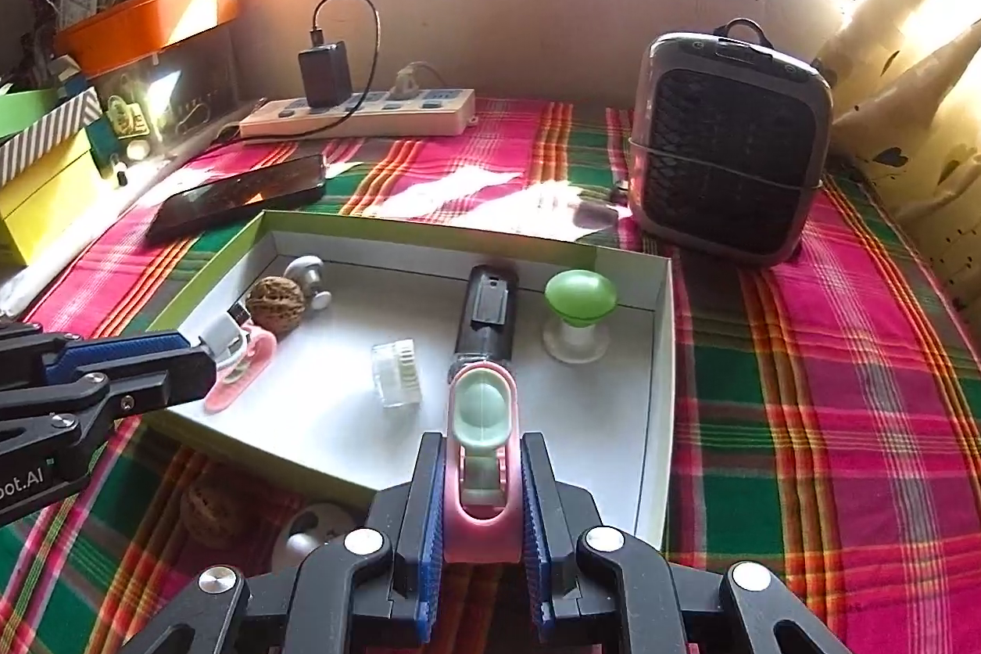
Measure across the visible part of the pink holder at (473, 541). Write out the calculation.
True span: about 1.8 cm
Edges: (445, 462), (520, 462)
Span in pixels = 520 - 445 = 75 px
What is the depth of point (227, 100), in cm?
57.5
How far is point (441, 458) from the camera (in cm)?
10.9
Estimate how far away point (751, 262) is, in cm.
26.4
